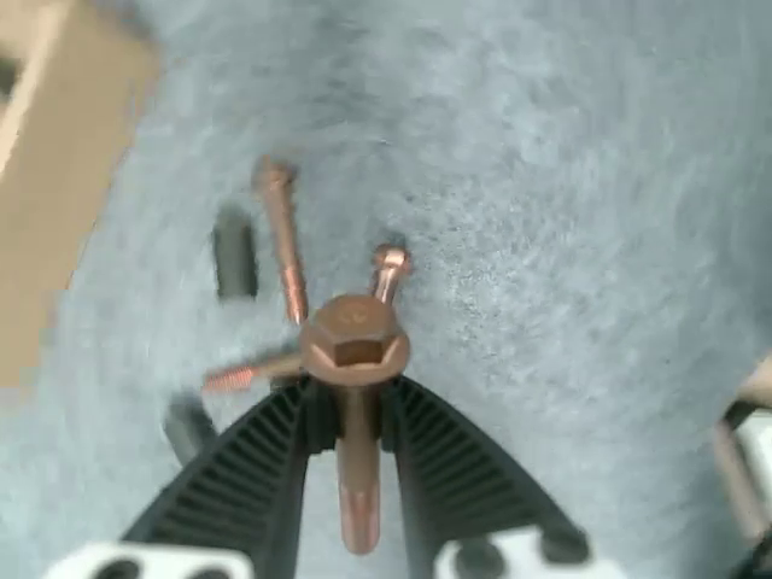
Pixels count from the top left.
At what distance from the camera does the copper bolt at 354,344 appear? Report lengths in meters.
0.10 m
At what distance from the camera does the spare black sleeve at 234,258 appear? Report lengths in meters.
0.24 m
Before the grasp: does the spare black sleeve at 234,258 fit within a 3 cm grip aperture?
yes
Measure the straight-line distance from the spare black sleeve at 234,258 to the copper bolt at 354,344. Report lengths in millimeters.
157 mm
